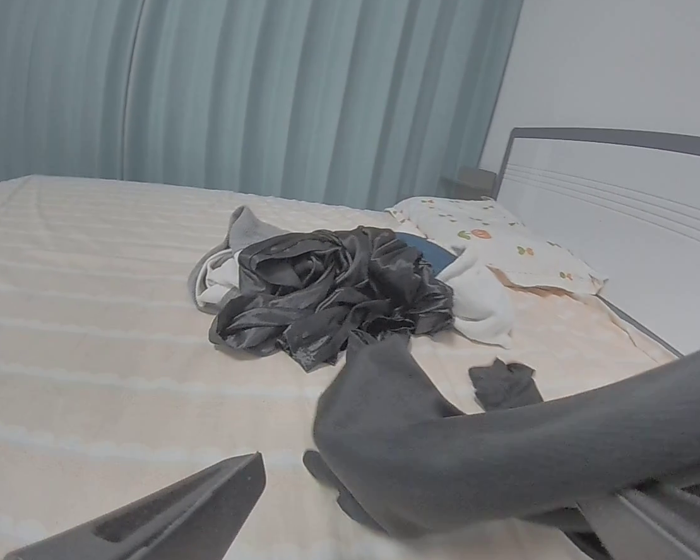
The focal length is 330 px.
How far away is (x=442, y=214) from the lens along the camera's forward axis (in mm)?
933

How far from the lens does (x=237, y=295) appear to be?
38.2 centimetres

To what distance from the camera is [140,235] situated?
630mm

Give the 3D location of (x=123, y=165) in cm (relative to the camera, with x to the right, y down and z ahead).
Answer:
(-110.9, -55.0, 142.0)

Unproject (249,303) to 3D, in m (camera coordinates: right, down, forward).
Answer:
(-0.112, 0.025, 0.365)

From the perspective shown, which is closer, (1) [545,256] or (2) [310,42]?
(1) [545,256]

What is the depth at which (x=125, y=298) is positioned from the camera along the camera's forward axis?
0.405 metres

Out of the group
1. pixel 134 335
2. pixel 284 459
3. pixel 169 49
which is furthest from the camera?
pixel 169 49

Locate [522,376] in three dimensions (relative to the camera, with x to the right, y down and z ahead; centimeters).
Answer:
(19.1, 10.9, 32.4)

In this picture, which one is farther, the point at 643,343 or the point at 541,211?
the point at 541,211

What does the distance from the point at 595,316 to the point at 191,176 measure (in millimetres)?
1660

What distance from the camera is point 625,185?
612mm

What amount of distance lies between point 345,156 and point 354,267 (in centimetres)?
120.4

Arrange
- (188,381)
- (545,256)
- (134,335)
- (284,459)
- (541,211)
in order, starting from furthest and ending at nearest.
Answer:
(541,211) > (545,256) > (134,335) > (188,381) > (284,459)

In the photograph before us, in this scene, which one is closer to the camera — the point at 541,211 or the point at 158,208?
the point at 158,208

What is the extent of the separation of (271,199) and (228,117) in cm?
56.7

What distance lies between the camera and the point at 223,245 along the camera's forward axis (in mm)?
457

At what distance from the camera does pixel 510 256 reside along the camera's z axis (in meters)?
0.676

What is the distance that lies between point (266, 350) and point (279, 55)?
1.431 meters

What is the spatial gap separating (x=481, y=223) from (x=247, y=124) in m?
1.122

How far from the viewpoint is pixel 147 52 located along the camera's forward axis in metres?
1.230

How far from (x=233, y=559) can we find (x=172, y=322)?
288 millimetres

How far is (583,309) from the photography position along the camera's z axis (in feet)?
2.027
